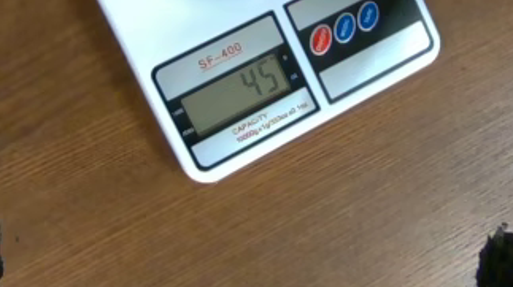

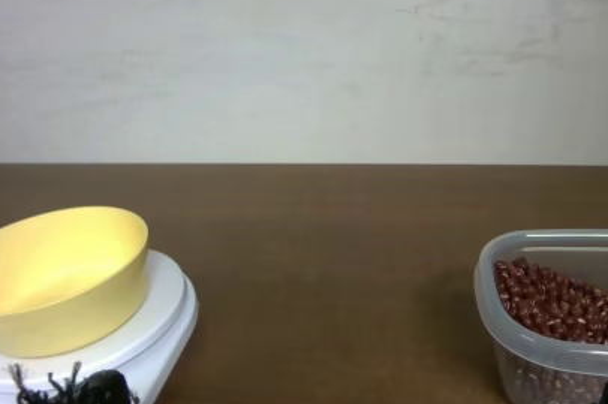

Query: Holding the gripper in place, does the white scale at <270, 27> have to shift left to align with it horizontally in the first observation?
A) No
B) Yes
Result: B
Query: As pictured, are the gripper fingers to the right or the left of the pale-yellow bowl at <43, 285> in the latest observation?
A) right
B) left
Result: A
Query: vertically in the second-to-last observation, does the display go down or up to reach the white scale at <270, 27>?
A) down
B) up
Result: B
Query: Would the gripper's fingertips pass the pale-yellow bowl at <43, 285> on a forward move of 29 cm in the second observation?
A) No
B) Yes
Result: B
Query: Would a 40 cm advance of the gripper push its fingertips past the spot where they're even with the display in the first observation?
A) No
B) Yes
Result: B
